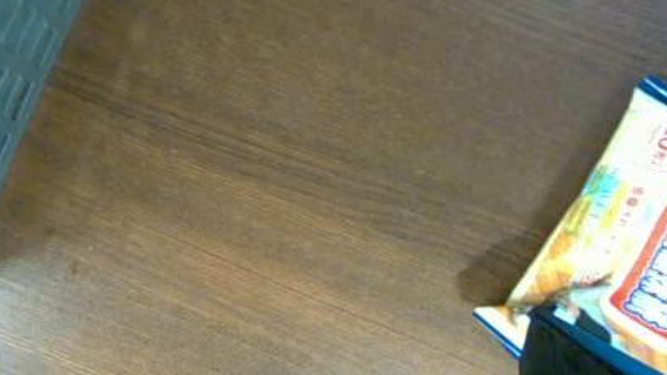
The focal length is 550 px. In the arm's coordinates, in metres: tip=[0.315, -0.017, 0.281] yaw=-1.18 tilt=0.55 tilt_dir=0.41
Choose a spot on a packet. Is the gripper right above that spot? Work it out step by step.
Packet: pixel (662, 263)
Spot straight below the gripper: (260, 241)
Offset right in the image ≈ 0.268 m
Offset up in the image ≈ -0.011 m
Image right, in the arm's axes = (cos(yaw), sin(yaw)) = (cos(-1.18), sin(-1.18)) = (0.381, -0.925)
Image up, in the arm's axes = (-sin(yaw), cos(yaw)) = (0.925, 0.381)
Move = offset right · image right + offset up · image up = 0.268 · (0.381, -0.925) + (-0.011) · (0.925, 0.381) = (0.092, -0.252) m
Goal = tip + move = (0.315, -0.017) + (0.092, -0.252) = (0.407, -0.269) m
Distance to move = √(0.092² + (-0.252)²) = 0.268 m
Lined up (within 0.02 m)? 0.268 ≥ 0.02, so no
